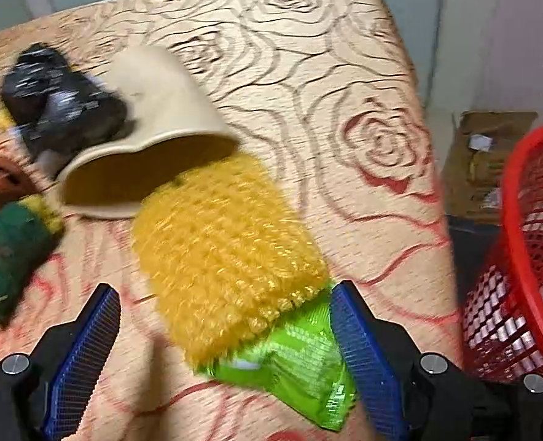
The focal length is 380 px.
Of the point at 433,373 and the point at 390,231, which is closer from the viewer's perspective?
the point at 433,373

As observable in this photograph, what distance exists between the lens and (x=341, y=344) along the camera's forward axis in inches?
4.17

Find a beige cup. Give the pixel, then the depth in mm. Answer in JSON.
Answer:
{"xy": [149, 136], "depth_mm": 144}

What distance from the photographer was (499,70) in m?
0.724

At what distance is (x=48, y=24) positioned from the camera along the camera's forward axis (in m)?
0.382

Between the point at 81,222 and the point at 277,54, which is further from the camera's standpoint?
the point at 277,54

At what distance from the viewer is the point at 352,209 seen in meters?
0.170

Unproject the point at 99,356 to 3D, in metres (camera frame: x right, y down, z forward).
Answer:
(-0.044, 0.037, 0.088)

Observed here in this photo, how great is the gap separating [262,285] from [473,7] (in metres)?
0.894

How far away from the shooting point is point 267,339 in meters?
0.112

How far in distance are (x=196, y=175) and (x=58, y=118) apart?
0.072 metres

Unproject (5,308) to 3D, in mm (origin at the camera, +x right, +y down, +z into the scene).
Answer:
(-124, 44, 144)

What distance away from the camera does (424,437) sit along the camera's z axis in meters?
0.057

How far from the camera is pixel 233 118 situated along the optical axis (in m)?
0.216

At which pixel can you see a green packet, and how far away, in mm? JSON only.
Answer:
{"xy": [290, 370], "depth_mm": 111}

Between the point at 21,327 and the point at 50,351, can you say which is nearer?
the point at 50,351

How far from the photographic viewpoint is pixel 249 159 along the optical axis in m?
0.161

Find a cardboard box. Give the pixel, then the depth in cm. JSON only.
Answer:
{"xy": [484, 161], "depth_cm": 76.7}

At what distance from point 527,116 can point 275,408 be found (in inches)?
40.20

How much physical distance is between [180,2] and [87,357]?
0.383 metres
